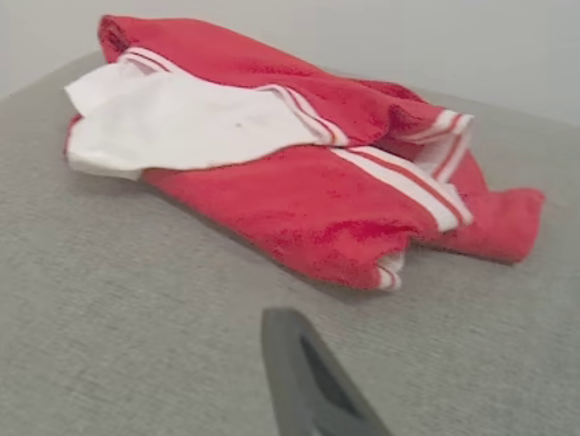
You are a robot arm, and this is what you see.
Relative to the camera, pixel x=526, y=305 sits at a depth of 0.294 meters.
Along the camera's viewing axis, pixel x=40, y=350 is 0.237 meters out.
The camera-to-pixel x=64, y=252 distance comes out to 0.277 meters.
